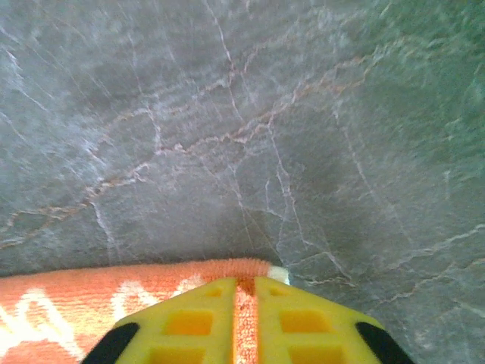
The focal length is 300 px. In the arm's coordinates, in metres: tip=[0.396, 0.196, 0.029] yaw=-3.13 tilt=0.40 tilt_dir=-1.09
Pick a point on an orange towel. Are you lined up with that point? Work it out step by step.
Orange towel: at (56, 314)
Where the gripper would land: (251, 280)
Error right in the image ~ -0.075 m
Error up in the image ~ -0.018 m
Image right, in the arm's axes = (cos(yaw), sin(yaw)) = (cos(-3.13), sin(-3.13)) = (-1.000, -0.012)
Image up, in the arm's axes = (-sin(yaw), cos(yaw)) = (0.012, -1.000)
Move = error right * image right + error up * image up = -0.075 * (-1.000, -0.012) + (-0.018) * (0.012, -1.000) = (0.075, 0.019) m
Goal = tip + move = (0.396, 0.196) + (0.075, 0.019) = (0.471, 0.215) m
Distance to move = sqrt(0.075**2 + 0.019**2) = 0.077 m
Lined up (within 0.02 m)? 0.077 >= 0.02, so no
